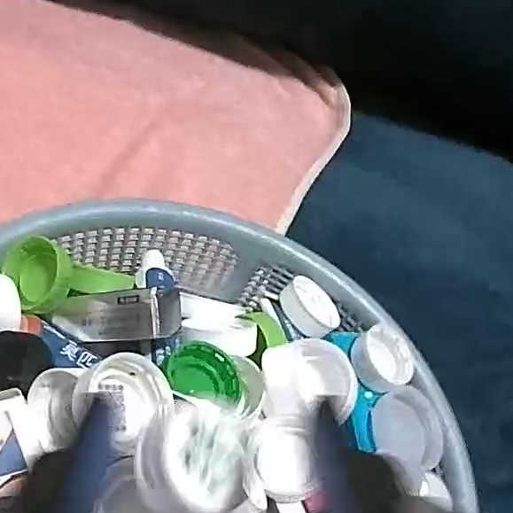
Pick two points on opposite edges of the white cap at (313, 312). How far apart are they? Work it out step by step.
Physical span: about 2.8 cm
Edge pixels: (288, 284), (330, 331)
Span in pixels = sqrt((330 - 288)^2 + (331 - 284)^2) = 63 px
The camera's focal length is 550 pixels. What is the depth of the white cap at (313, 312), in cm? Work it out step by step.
Depth = focal length * physical span / span in pixels = 550 * 2.8 / 63 = 24.4 cm
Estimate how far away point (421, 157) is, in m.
0.533
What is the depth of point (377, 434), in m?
0.210
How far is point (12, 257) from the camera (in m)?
0.204
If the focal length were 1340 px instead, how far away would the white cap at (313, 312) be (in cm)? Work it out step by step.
Depth = focal length * physical span / span in pixels = 1340 * 2.8 / 63 = 59.6 cm
